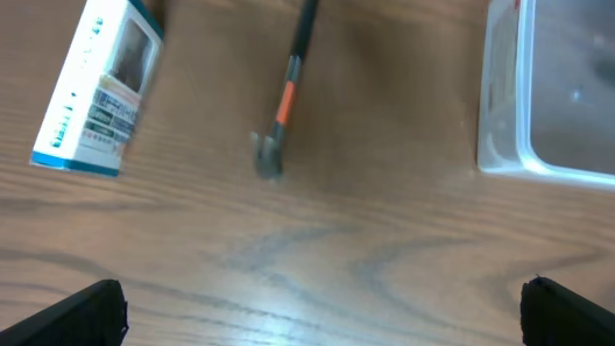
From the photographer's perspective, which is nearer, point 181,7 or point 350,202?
point 350,202

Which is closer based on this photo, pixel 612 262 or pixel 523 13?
pixel 523 13

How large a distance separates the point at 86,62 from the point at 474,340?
0.354 metres

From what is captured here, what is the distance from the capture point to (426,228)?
31.2 centimetres

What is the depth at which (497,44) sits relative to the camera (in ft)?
0.943

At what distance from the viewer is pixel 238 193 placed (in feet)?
1.053

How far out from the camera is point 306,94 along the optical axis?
1.079 feet

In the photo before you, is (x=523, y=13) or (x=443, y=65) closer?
(x=523, y=13)

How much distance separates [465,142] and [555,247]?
0.116m

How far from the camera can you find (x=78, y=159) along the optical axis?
0.262m

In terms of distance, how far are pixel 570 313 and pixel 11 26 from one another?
0.443 metres

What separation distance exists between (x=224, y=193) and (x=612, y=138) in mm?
341

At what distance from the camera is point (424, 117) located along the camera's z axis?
0.323 meters

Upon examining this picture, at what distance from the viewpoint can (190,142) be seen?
1.073 feet

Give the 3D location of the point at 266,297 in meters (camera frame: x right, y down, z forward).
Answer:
(-0.033, 0.101, 0.311)

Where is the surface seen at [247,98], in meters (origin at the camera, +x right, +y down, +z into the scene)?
(-0.051, -0.064, 0.330)

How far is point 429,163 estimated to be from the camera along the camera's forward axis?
318 millimetres

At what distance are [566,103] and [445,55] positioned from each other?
115mm

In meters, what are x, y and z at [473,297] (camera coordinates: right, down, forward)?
(0.137, 0.103, 0.304)

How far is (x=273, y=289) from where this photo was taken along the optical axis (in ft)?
1.022

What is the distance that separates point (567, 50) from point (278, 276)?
324 millimetres
